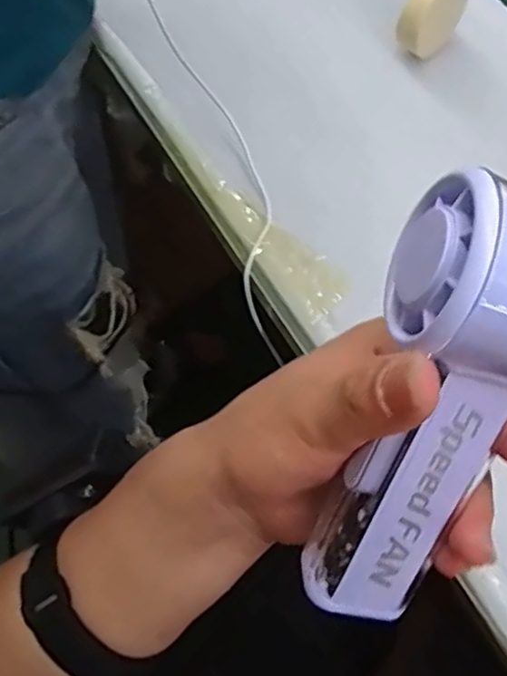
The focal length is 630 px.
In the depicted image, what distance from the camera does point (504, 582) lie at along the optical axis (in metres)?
0.316

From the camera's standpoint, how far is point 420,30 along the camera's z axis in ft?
1.498

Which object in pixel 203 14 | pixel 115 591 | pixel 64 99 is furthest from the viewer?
pixel 203 14

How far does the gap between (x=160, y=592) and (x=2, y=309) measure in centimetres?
24.6

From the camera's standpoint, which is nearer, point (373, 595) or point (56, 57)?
point (373, 595)

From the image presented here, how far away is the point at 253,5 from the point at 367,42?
0.376ft

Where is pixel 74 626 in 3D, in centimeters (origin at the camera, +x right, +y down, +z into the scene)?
(-7.9, 13.1, 31.4)

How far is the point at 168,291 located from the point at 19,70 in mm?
552

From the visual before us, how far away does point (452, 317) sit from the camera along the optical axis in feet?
0.525

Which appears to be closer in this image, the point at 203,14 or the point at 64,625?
the point at 64,625

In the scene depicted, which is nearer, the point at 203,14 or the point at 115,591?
the point at 115,591

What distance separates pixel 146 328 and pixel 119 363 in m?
0.288

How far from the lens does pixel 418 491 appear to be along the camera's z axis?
20.3 cm

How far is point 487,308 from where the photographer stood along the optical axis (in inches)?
6.09

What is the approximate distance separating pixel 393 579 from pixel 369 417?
0.237 feet

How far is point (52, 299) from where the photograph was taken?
1.565 ft

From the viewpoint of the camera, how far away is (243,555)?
0.953ft

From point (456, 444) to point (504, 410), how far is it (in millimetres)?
19

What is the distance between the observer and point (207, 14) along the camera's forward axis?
56.4 cm

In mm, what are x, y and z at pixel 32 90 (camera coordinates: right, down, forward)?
(-132, -151, 397)

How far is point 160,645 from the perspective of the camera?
0.319 metres

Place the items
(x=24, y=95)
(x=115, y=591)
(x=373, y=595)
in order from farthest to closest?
(x=24, y=95), (x=115, y=591), (x=373, y=595)

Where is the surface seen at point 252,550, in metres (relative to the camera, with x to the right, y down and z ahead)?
(0.001, 0.093, 0.288)
